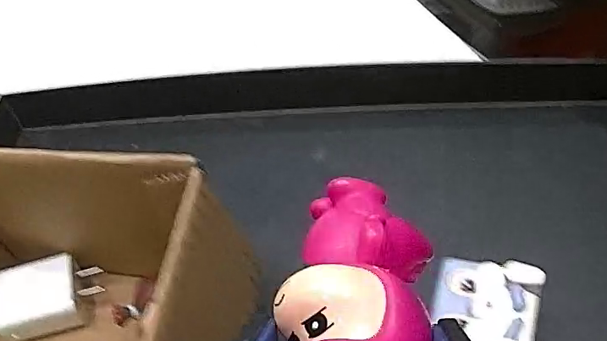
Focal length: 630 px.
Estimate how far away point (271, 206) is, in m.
0.332
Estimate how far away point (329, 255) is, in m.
0.141
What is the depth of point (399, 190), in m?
0.330
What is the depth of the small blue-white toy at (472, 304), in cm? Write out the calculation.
True span ≈ 4.4 cm
Opposite edges: (433, 298), (537, 314)
Span in pixels = sqrt((537 - 433)^2 + (314 - 298)^2) = 105 px
Depth = focal length * true span / span in pixels = 630 * 4.4 / 105 = 26.4 cm
